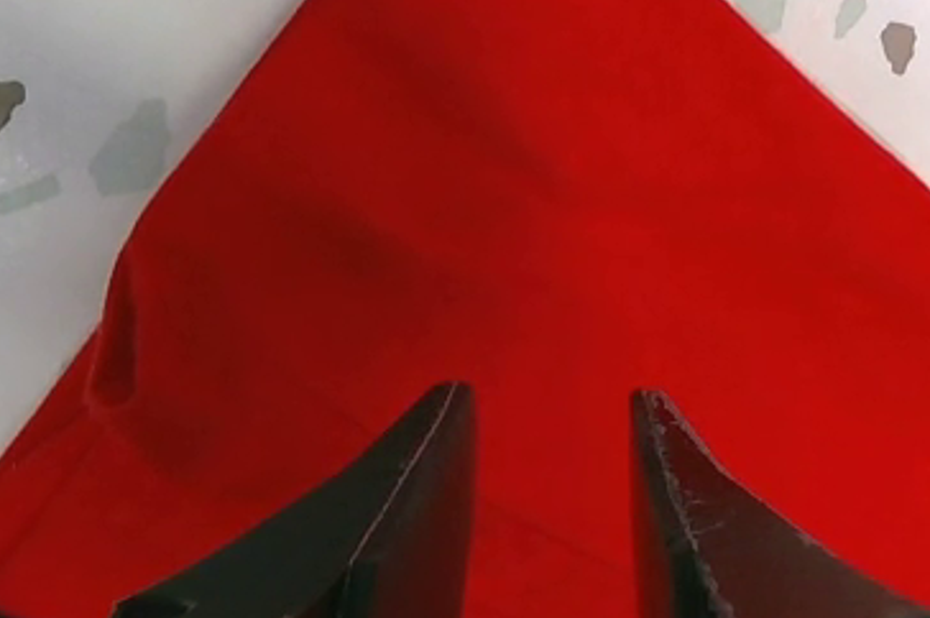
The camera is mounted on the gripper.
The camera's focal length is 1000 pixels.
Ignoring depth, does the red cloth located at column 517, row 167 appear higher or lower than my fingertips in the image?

Higher

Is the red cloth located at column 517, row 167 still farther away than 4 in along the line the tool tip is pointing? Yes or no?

No

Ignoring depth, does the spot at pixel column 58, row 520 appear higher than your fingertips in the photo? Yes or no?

No

